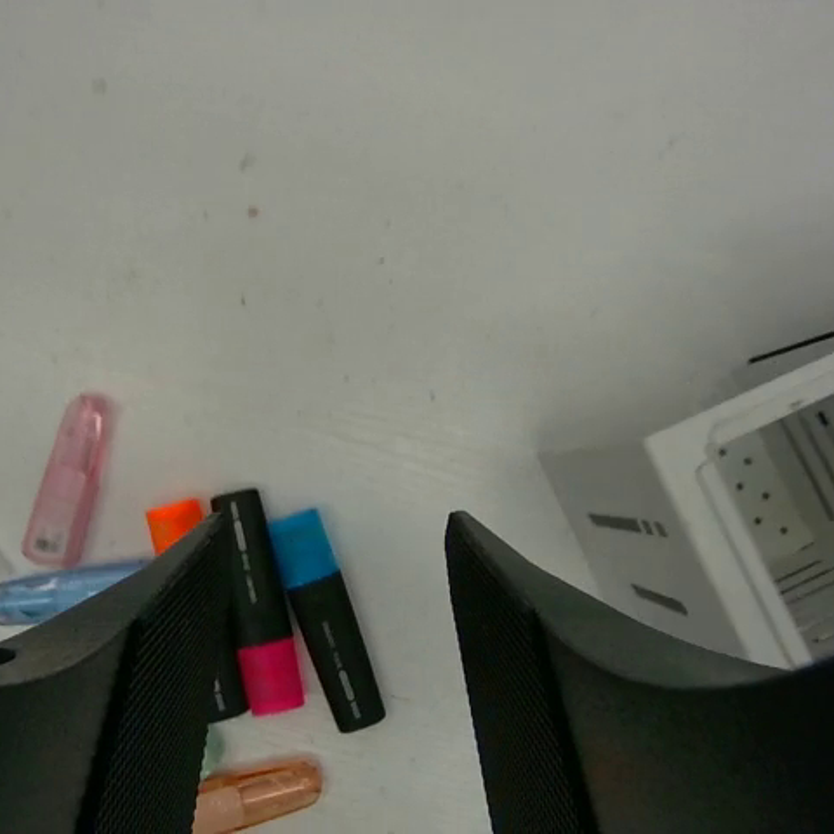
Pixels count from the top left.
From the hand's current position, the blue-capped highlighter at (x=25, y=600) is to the left.
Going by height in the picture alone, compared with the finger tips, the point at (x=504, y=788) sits lower.
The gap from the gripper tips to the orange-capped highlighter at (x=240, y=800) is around 23 centimetres.
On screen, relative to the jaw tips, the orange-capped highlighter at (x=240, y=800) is lower.
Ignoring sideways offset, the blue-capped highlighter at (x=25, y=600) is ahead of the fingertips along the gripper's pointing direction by 6 centimetres.
